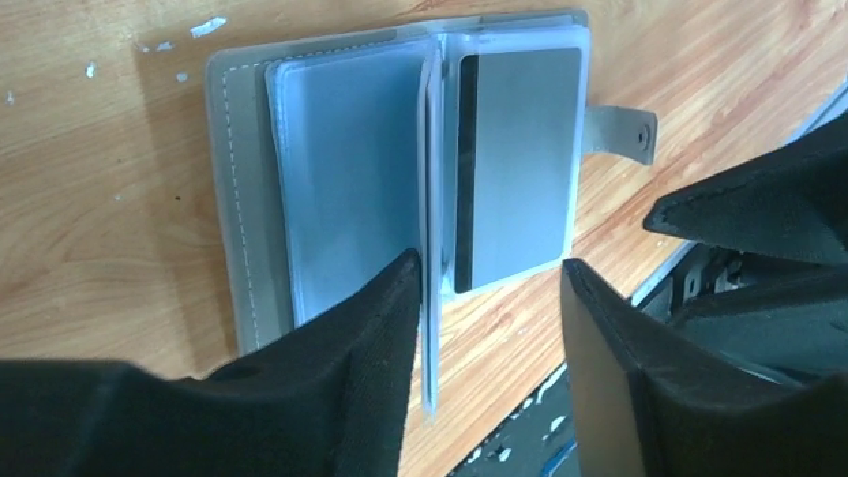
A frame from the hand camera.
Q1. Is my end effector aligned on the card holder at (402,136) inside 0.6 in?
A1. no

Q2. How far must the end effector move forward until its tips are level with the card holder at (402,136)?
A2. 1.5 in

